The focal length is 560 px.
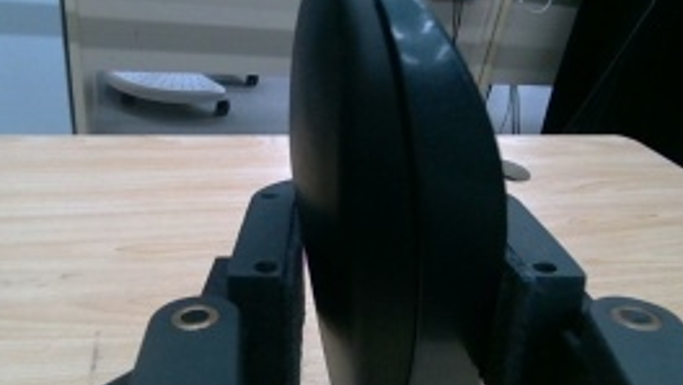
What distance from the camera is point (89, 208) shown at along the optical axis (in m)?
0.422

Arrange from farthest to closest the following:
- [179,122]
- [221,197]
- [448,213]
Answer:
[179,122] → [221,197] → [448,213]

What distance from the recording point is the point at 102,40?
140.0 centimetres

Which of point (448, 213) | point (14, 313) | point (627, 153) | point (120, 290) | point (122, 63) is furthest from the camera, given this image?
point (122, 63)

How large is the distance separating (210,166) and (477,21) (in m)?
1.374

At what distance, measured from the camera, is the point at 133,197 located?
445 millimetres

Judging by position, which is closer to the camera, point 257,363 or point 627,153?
point 257,363

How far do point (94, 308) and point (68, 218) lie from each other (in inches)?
4.02

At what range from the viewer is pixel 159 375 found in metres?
0.060

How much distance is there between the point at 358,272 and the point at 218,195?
1.328ft

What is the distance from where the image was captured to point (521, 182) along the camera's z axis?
58.4cm

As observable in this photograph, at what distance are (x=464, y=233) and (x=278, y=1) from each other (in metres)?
1.553

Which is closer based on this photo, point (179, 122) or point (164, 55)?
point (164, 55)

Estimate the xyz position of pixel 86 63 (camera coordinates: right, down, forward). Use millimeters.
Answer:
(-655, -332, 1417)

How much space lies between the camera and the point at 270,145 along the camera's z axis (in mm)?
561

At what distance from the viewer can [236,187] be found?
1.587 feet

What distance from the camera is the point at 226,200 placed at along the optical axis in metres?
0.463

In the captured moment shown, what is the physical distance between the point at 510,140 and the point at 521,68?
127.3 centimetres

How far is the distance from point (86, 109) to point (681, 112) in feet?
5.277

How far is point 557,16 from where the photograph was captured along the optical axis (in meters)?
1.779

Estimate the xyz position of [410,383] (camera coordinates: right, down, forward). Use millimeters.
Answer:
(10, 27, 80)

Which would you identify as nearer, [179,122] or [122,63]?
[122,63]

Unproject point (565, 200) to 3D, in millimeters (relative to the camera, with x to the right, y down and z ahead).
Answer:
(221, 8, 563)
